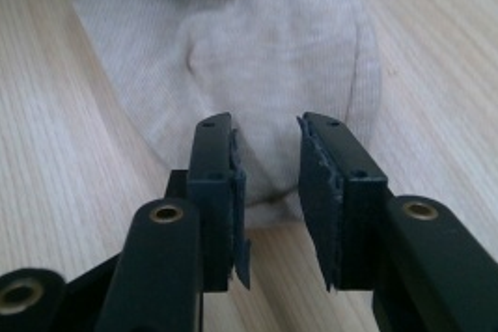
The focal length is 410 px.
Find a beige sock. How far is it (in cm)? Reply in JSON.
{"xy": [262, 53], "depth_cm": 10.0}
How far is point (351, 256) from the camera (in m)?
0.07
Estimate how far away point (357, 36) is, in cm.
9.9
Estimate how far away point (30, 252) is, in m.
0.12
